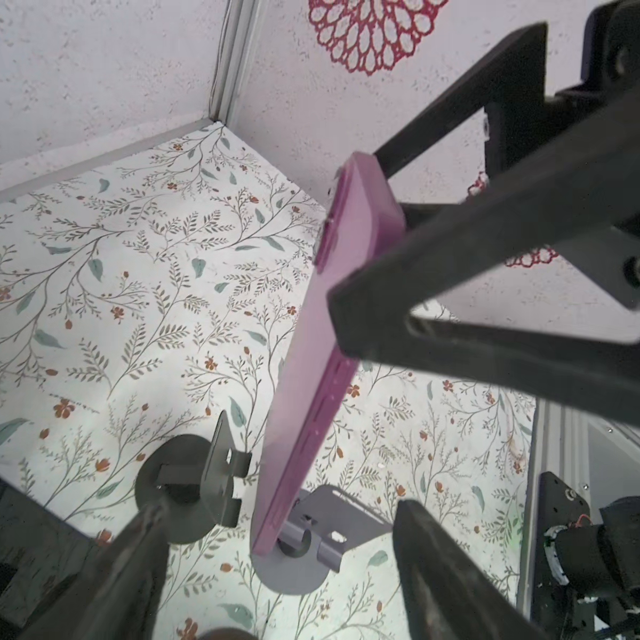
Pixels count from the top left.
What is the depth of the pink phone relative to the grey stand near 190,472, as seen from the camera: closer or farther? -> closer
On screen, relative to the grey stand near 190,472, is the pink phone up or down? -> up
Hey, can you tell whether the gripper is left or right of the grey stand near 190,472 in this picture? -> right
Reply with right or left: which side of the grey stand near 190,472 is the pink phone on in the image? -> right
